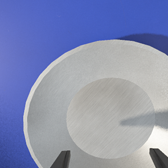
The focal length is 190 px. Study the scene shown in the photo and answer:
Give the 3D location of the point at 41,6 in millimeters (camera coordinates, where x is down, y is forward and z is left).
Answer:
(-60, 149, 33)

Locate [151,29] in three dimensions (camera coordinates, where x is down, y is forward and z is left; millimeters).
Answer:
(-44, 149, -55)

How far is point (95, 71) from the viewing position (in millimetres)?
151

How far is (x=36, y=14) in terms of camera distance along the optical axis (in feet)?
0.496

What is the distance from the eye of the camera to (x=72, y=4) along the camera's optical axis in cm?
14.7

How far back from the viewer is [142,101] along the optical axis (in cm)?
16.1

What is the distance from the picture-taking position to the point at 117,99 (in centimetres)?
16.2

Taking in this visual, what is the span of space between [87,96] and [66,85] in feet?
0.068

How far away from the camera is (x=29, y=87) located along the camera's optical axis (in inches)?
6.59

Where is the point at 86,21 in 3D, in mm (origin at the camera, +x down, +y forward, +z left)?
(-50, 150, -2)

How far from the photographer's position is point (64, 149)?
0.172 meters

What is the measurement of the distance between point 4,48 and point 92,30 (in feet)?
0.243

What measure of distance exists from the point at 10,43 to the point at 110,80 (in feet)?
0.287

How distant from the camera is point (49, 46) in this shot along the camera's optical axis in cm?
15.7

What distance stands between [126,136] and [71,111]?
56 mm

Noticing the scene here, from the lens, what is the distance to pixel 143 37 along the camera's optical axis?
0.151 meters
